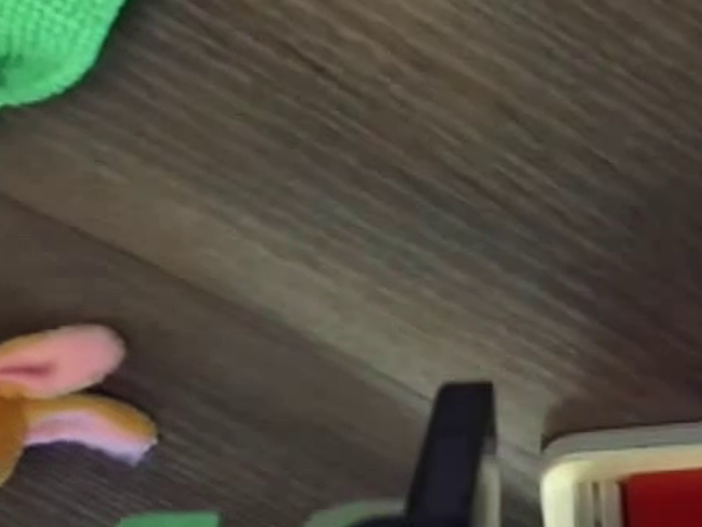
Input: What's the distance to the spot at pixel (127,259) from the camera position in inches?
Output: around 9.7 in
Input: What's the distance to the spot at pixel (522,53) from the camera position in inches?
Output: around 8.3 in
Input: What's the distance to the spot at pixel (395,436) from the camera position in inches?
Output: around 10.0 in
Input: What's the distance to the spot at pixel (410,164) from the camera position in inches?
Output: around 8.9 in
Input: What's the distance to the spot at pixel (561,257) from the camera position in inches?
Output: around 9.0 in
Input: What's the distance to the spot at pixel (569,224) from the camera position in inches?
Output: around 8.8 in
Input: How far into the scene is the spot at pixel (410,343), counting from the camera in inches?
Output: around 9.6 in
